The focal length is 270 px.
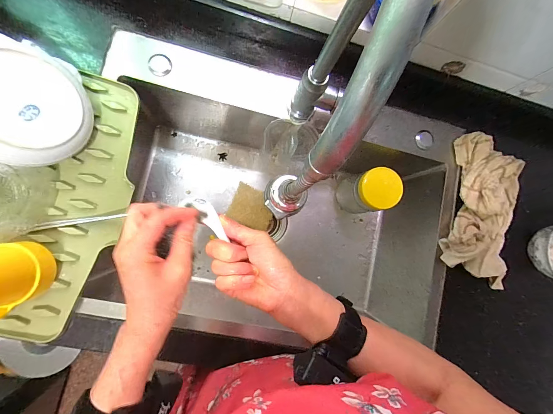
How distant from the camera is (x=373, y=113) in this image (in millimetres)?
154

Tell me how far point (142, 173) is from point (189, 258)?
384mm

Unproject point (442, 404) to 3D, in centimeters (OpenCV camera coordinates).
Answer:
(16.5, 19.7, 26.8)

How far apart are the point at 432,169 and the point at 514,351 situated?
39.2cm

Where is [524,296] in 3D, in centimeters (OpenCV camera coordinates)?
(46.7, 16.8, 50.8)

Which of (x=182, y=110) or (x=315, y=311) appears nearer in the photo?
(x=315, y=311)

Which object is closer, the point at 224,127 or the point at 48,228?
the point at 48,228

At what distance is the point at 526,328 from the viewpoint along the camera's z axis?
527mm

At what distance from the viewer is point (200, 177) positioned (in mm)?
623

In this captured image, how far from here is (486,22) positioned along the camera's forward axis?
14.26 inches

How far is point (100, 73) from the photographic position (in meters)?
0.43

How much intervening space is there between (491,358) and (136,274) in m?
0.64

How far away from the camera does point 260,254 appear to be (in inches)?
11.87

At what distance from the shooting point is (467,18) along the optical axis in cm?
36.2

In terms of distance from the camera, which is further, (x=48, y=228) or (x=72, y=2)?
(x=72, y=2)

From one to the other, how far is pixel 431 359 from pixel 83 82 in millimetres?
596

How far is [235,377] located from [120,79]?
0.49 m

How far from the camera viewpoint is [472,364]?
52.6cm

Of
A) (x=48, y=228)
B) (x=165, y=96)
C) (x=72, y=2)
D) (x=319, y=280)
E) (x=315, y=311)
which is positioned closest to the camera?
(x=315, y=311)

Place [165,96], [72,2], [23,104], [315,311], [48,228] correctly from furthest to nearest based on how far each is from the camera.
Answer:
[165,96]
[72,2]
[48,228]
[23,104]
[315,311]

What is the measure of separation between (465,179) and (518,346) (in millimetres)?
360

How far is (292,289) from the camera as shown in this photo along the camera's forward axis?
299mm

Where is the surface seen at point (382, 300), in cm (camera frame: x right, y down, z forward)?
(23.7, 21.0, 60.5)
